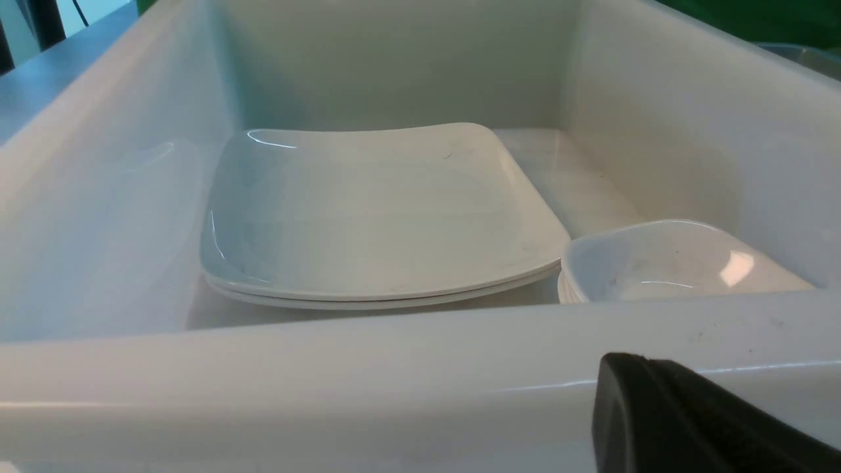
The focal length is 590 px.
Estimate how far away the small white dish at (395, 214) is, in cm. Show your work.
Actual size: about 24.9 cm
Edges: (206, 218), (548, 208)
Size in pixels = sqrt((548 - 206)^2 + (218 - 208)^2) = 342 px
Distance = focal length * actual size / size in pixels = 590 * 24.9 / 342 = 43.0 cm
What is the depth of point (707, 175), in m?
0.400
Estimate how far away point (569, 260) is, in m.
0.334
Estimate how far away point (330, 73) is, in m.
0.557
